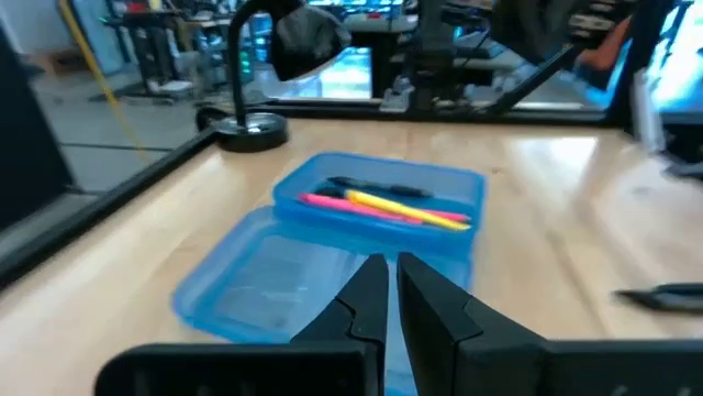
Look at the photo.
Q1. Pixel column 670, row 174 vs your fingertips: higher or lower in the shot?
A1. higher

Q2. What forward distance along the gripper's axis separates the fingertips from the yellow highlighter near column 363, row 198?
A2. 11.2in

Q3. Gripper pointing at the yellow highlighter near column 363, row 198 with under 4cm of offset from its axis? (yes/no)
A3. no

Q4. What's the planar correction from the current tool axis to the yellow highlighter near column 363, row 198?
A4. left by 0.1in; down by 3.1in

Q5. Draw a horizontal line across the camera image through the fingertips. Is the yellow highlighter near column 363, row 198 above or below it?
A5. above

